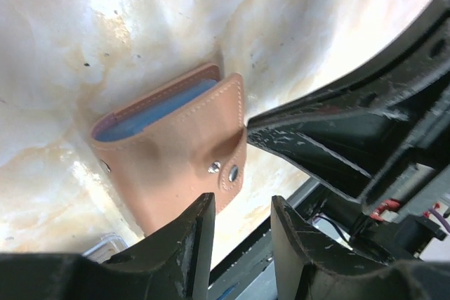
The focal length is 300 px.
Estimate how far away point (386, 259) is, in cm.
37.1
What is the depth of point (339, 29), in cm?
22.5
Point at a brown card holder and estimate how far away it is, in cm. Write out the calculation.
Location: (173, 158)
Opposite edges: (115, 188), (243, 121)
Apparent span = √((243 - 115)² + (188 - 121)²) = 144 px
Actual span ≈ 7.6 cm
Depth = focal length · actual span / apparent span = 300 · 7.6 / 144 = 15.8 cm
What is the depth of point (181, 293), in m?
0.071
